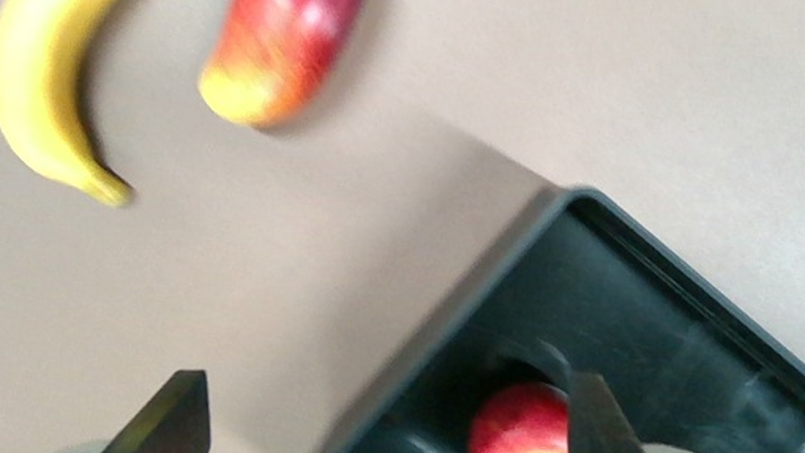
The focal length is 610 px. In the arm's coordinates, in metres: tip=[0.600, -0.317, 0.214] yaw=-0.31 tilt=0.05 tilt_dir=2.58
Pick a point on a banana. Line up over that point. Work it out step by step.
Banana: pixel (60, 43)
Where the gripper would land: (428, 248)
Gap right in the picture ≈ -0.212 m
Gap up in the picture ≈ 0.130 m
Picture right, in the arm's axes = (cos(yaw), sin(yaw)) = (cos(-0.31), sin(-0.31)) = (0.952, -0.305)
Picture up, in the arm's axes = (-sin(yaw), cos(yaw)) = (0.305, 0.952)
Move = gap right * picture right + gap up * picture up = -0.212 * (0.952, -0.305) + 0.130 * (0.305, 0.952) = (-0.162, 0.188) m
Goal = tip + move = (0.600, -0.317) + (-0.162, 0.188) = (0.438, -0.129) m
Length of the move = sqrt((-0.162)^2 + 0.188^2) = 0.248 m
Lined up already (within 0.02 m)? 0.248 >= 0.02, so no
